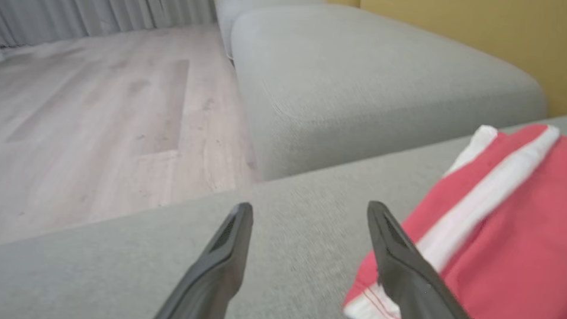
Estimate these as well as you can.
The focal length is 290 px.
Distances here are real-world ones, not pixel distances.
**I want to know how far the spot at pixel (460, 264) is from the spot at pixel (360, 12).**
approx. 1.173 m

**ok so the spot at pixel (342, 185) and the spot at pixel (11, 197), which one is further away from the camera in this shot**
the spot at pixel (11, 197)

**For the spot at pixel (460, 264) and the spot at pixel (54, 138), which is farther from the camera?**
the spot at pixel (54, 138)

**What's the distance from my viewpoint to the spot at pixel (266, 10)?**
approx. 1.217 m

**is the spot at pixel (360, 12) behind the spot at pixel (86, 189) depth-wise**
yes

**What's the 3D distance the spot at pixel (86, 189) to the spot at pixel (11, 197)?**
approx. 0.238 m

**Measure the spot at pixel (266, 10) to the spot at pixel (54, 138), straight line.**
approx. 0.996 m

